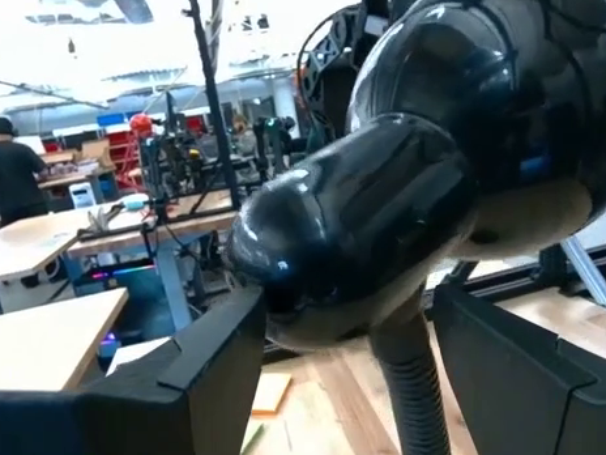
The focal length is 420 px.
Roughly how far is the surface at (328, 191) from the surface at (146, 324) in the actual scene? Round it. Approximately 237cm
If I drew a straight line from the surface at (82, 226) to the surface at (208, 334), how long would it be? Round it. Approximately 250cm
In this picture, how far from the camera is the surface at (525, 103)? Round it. Approximately 12cm
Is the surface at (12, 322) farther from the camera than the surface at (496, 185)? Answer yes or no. Yes
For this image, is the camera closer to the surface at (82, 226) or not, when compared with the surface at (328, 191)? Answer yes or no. No
